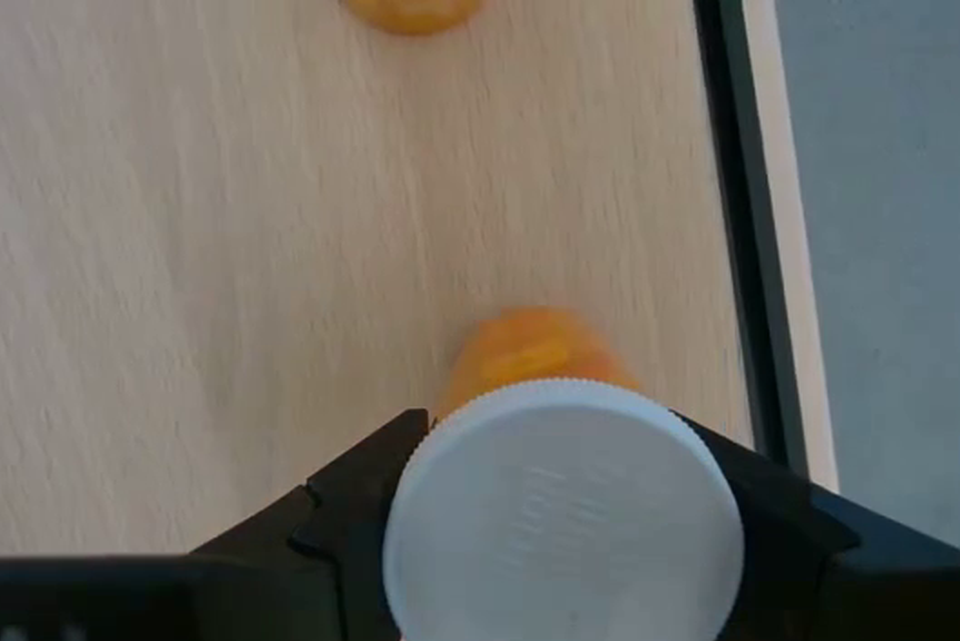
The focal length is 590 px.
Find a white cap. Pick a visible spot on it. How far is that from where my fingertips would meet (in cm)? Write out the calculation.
Where the fingertips would meet: pixel (546, 431), depth ≈ 10.9 cm
White cap: pixel (563, 538), depth ≈ 6.6 cm
Ahead = object depth - fingertip depth = 6.6 - 10.9 = -4.3 cm
Right of the fingertips ≈ -0.2 cm
Down from the fingertips ≈ 0.5 cm
Distance = √(ahead² + right² + down²) = √((-4.3)² + (-0.2)² + 0.5²) = 4.3 cm
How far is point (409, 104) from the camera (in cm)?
12.6
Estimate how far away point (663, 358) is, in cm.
14.2
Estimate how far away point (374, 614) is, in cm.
7.0
